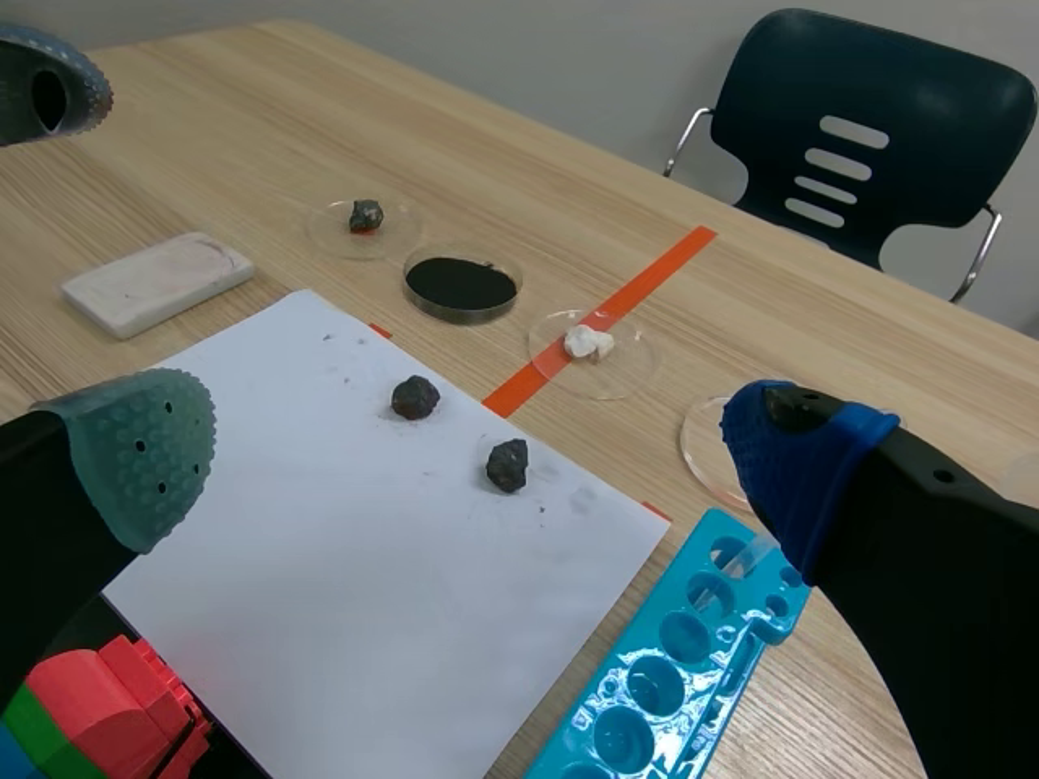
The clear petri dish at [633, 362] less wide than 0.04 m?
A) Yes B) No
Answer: B) No
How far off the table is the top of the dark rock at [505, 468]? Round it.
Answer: 0.02 m
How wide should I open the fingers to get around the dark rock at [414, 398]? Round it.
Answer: 0.02 m
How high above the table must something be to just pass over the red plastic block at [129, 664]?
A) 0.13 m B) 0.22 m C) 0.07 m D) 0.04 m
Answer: D) 0.04 m
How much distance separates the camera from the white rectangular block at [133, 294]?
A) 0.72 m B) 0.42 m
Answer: B) 0.42 m
